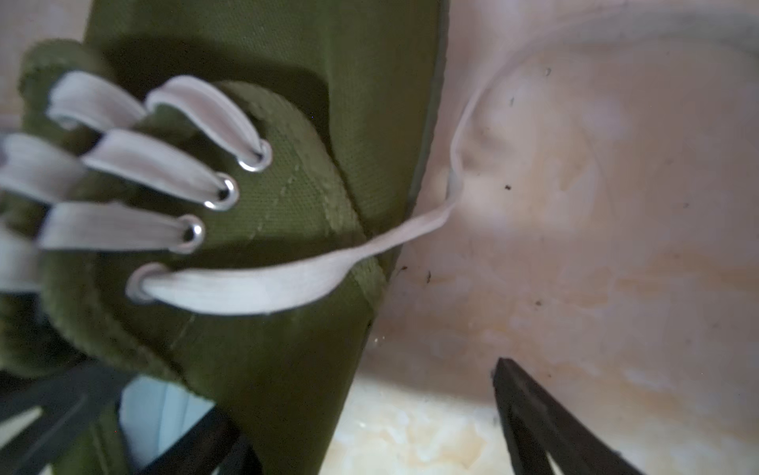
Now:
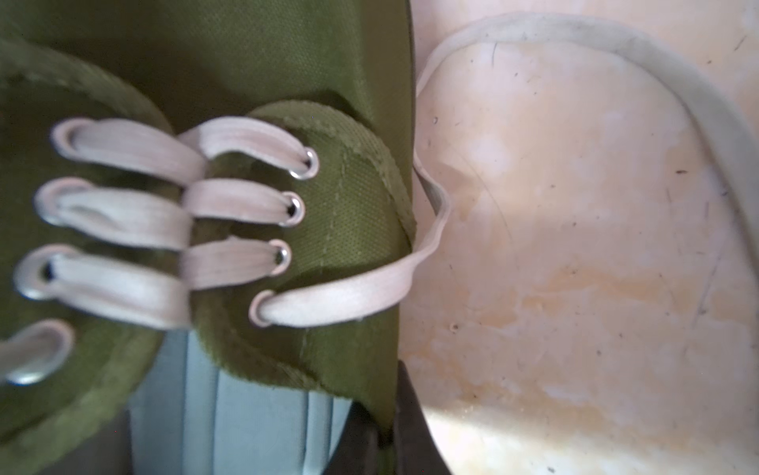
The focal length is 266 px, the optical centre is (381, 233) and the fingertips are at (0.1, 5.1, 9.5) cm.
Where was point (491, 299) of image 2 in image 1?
[582, 277]
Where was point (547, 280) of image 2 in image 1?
[646, 262]
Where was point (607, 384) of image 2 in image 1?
[693, 373]
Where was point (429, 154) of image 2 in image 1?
[535, 111]
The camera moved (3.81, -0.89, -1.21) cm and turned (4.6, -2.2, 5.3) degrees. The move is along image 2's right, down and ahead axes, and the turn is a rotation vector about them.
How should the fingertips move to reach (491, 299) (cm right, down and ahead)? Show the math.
Same point in image 1: (582, 277)
Lens distortion: small
Without the rotation = (582, 277) rotated by (-4.6, 2.2, -5.3) degrees = (606, 281)
Shift in x = 606 - 491 = 115 px
Pixels from centre = 606 - 381 = 225 px
Depth = (focal length * move right - pixels from centre * move ahead) / shift = (266 * 3.81 - 225 * (-1.21)) / 115 = (1013.46 - (-272.25)) / 115 = 1285.71 / 115 = 11.2 cm
Right of the camera ≈ 4.6 cm
Down from the camera ≈ 2.5 cm
Offset = (right, down, depth) - fingertips = (4.6, 2.5, 11.2) - (0.1, 5.1, 9.5) = (4.5, -2.6, 1.7) cm
Between the fingers? no
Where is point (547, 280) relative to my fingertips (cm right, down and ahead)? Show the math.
Same point in image 1: (646, 262)
Lens distortion: small
Without the rotation = (646, 262) rotated by (-4.6, 2.2, -5.3) degrees = (672, 259)
Shift in x = 672 - 547 = 125 px
Pixels from centre = 672 - 381 = 291 px
Depth = (focal length * move right - pixels from centre * move ahead) / shift = (266 * 3.81 - 291 * (-1.21)) / 125 = (1013.46 - (-352.11)) / 125 = 1365.57 / 125 = 10.9 cm
Right of the camera = (x - centre x) * depth / focal length = (547 - 381) * 10.9 / 266 = 6.8 cm
Down from the camera = (y - centre y) * depth / focal length = (280 - 233) * 10.9 / 266 = 1.9 cm
Offset = (right, down, depth) - fingertips = (6.8, 1.9, 10.9) - (0.1, 5.1, 9.5) = (6.7, -3.2, 1.4) cm
Between the fingers? no
